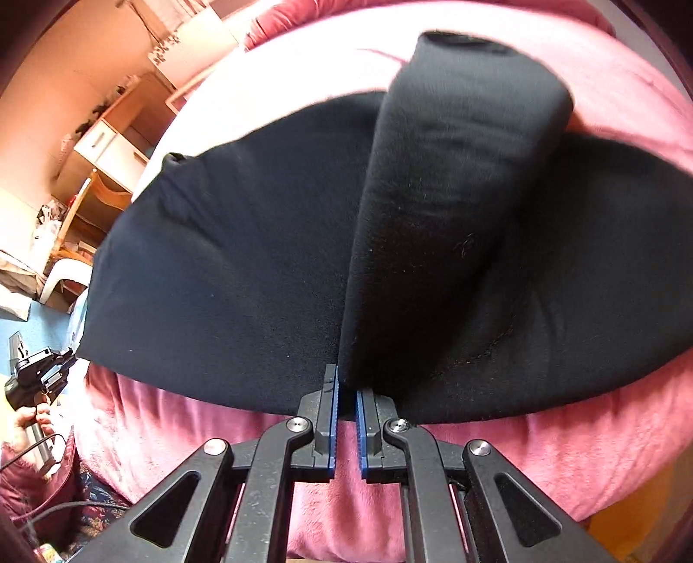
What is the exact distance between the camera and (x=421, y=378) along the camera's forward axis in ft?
0.369

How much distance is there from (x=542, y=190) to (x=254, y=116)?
32.1 cm

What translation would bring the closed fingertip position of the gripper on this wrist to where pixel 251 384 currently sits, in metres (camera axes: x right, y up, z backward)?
(-0.053, -0.009, -0.006)

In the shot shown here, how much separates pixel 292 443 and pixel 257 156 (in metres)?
0.184

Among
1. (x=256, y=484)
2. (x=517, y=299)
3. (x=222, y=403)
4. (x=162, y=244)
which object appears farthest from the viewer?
(x=162, y=244)

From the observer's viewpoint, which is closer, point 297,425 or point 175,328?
point 297,425

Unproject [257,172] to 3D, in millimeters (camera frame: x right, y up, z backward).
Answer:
(-62, 92, -166)

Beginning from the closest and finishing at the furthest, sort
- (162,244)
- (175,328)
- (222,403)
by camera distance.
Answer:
(222,403) → (175,328) → (162,244)

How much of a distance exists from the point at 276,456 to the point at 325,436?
0.058 ft

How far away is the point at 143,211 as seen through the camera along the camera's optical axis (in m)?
0.231

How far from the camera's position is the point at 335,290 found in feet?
0.460

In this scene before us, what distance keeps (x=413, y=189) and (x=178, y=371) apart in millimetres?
175

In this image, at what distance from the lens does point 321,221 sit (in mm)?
150

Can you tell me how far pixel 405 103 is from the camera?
9.0cm

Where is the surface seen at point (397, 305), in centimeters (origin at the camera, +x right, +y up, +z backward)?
(2.1, -0.2, -10.4)

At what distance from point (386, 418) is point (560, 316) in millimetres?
94

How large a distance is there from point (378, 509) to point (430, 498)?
8.0 centimetres

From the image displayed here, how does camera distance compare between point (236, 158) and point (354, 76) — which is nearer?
point (236, 158)

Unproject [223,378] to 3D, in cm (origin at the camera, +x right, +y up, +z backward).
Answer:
(-7.1, -4.5, -14.0)

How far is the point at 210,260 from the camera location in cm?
17.2

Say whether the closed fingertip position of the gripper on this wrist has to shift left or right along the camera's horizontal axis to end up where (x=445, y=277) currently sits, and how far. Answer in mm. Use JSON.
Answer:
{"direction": "right", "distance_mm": 41}

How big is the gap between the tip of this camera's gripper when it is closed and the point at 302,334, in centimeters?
3.2

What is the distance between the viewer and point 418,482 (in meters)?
0.053

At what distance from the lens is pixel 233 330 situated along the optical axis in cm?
15.0

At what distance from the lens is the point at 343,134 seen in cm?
14.3

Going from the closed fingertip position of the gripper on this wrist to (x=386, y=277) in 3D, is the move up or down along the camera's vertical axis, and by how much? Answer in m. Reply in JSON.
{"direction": "up", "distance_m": 0.045}

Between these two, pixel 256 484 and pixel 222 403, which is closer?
pixel 256 484
